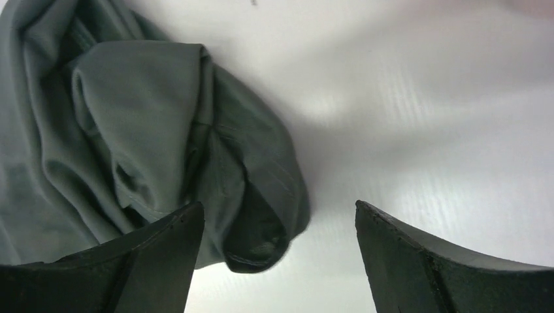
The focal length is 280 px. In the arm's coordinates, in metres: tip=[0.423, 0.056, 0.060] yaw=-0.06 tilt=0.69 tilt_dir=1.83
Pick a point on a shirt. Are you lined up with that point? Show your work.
Shirt: at (150, 143)
Where the gripper would land, going straight down: (289, 196)
Offset right in the image ≈ -0.065 m
Offset up in the image ≈ 0.035 m
Image right, in the arm's axes = (cos(yaw), sin(yaw)) = (cos(-0.06), sin(-0.06)) = (0.998, -0.060)
Image up, in the arm's axes = (-sin(yaw), cos(yaw)) = (0.060, 0.998)
Move = offset right × image right + offset up × image up = -0.065 × (0.998, -0.060) + 0.035 × (0.060, 0.998) = (-0.063, 0.039) m
New position = tip + move = (0.423, 0.056) + (-0.063, 0.039) = (0.360, 0.095) m
Length of the move = √((-0.063)² + 0.039²) = 0.074 m
Lined up (within 0.02 m)? 0.074 ≥ 0.02, so no
